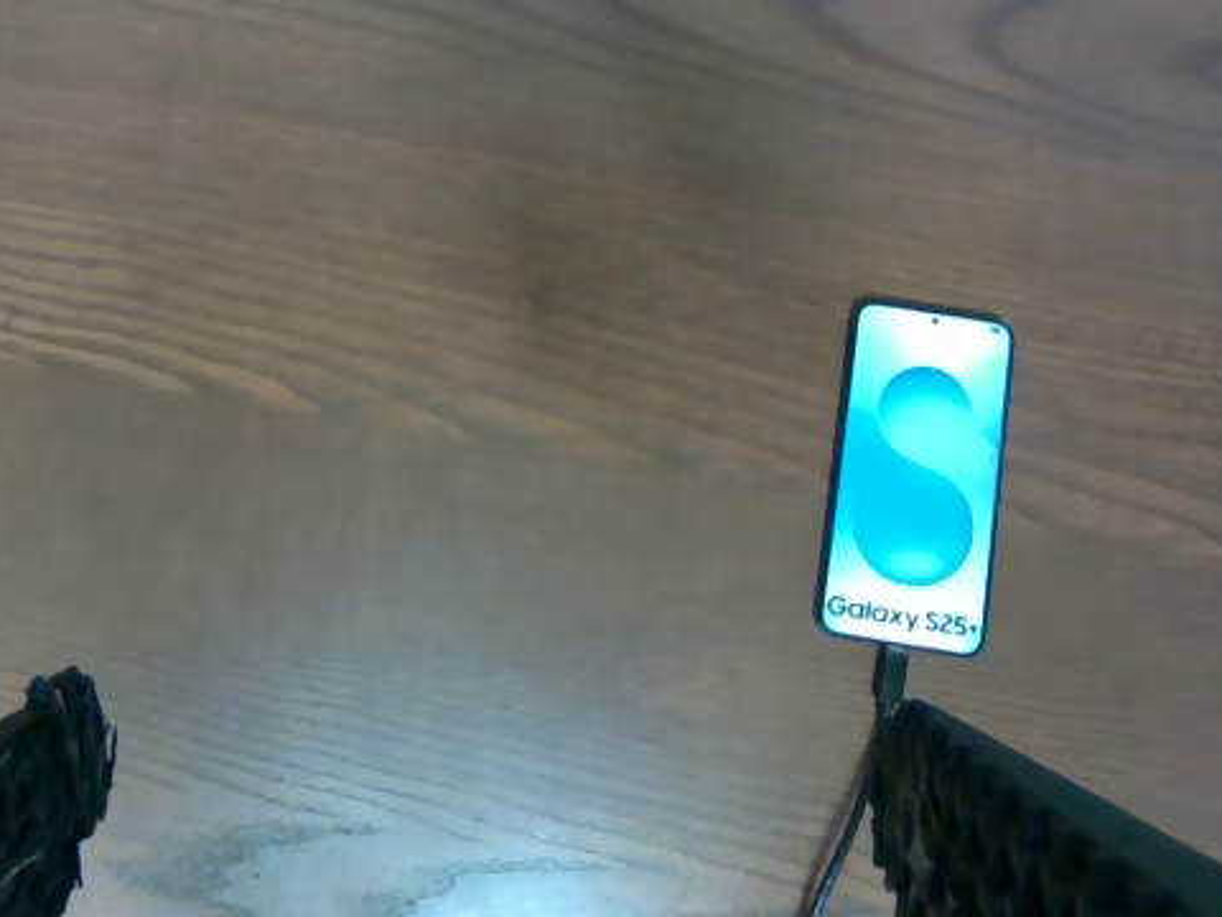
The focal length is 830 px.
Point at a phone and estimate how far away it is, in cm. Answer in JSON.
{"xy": [917, 480], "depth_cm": 37.7}
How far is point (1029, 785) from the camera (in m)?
0.07
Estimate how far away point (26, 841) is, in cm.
8.6
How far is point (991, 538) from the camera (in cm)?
37.4
